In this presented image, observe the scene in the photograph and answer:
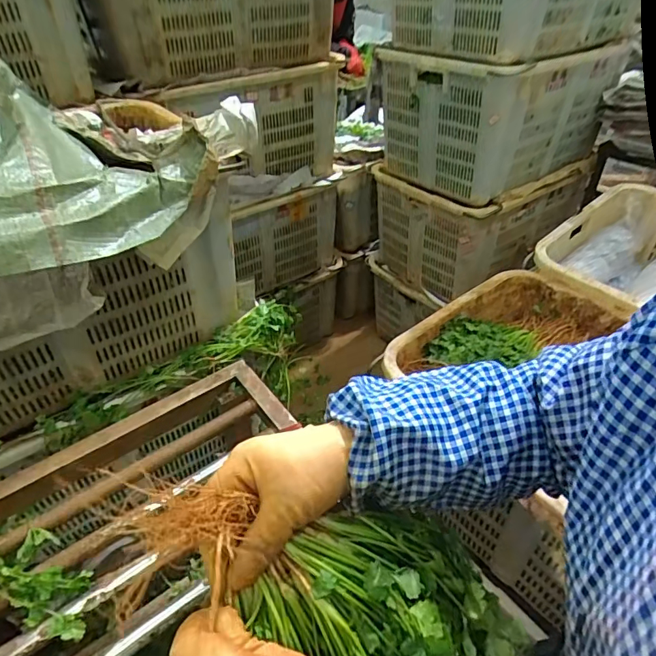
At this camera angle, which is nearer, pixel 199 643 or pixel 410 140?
pixel 199 643

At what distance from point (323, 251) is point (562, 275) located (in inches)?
38.04

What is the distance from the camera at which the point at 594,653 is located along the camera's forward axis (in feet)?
0.795

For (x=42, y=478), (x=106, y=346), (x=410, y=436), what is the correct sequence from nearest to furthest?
1. (x=410, y=436)
2. (x=42, y=478)
3. (x=106, y=346)

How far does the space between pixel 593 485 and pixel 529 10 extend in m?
1.169

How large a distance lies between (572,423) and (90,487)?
20.90 inches

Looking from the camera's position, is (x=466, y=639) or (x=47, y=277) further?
(x=47, y=277)

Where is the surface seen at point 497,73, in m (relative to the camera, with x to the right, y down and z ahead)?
(0.407, -0.614, 1.143)

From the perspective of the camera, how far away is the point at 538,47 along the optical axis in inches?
46.46

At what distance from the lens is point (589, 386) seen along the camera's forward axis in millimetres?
332

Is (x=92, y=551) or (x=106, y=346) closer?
(x=92, y=551)

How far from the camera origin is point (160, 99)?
1125 millimetres

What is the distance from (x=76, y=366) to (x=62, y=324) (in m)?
0.125

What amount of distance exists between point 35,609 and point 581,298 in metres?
1.023

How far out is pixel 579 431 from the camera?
335 mm

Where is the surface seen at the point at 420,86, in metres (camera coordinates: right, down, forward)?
(0.260, -0.683, 1.341)

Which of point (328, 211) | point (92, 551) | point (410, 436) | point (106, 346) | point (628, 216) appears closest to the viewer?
point (410, 436)

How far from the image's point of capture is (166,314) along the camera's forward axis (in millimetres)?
817

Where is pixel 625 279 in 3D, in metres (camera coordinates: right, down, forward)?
(0.766, -0.124, 1.225)

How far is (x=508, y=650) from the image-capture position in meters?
0.359

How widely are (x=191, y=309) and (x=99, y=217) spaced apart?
301mm

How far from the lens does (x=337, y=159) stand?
178.3 centimetres

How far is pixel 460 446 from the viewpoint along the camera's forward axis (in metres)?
0.356
